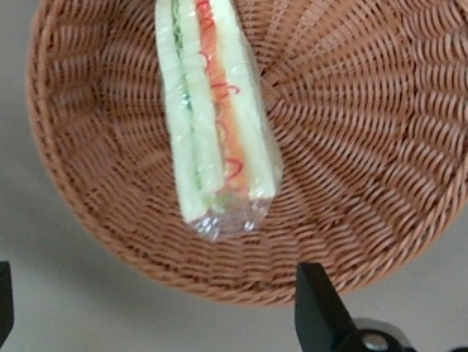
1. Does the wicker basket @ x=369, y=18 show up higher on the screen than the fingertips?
Yes.
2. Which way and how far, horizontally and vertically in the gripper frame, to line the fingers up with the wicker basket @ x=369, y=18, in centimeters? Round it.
You'd move 13 cm right and 9 cm up.
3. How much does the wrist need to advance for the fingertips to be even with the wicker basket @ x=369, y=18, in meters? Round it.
0.17 m ahead.
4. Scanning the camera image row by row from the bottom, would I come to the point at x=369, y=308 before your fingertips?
Yes.
